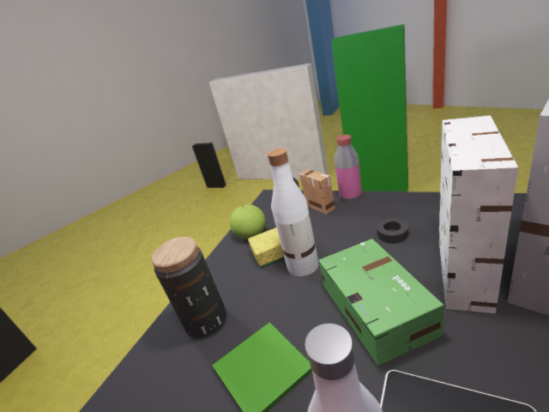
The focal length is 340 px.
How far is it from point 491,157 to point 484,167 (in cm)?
2.7

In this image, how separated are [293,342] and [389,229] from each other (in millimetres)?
306

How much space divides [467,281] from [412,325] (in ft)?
0.335

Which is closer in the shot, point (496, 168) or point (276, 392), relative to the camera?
point (496, 168)

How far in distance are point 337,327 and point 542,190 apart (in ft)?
1.019

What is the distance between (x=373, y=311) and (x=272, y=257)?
0.827 ft

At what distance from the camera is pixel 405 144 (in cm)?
186.2

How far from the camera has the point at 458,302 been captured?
474mm

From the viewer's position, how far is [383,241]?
64.4 cm

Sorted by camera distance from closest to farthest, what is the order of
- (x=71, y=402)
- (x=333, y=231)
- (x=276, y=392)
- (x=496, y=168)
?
(x=496, y=168) → (x=276, y=392) → (x=333, y=231) → (x=71, y=402)

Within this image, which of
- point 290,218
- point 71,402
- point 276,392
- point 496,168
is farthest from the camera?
point 71,402

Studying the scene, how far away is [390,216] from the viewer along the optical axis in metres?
0.706

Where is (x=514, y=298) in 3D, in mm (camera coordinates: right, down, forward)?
(329, 127, 465)

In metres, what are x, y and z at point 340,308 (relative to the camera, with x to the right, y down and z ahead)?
(0.102, 0.159, 0.524)

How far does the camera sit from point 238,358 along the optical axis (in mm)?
484

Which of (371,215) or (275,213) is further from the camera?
(371,215)

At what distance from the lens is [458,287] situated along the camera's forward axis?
461mm

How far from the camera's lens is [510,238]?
0.579 m

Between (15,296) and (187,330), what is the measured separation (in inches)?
81.05

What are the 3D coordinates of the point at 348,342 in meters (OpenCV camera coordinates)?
(0.047, 0.086, 0.215)

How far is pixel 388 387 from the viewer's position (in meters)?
0.405

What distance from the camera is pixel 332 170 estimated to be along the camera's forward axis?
250.4 cm
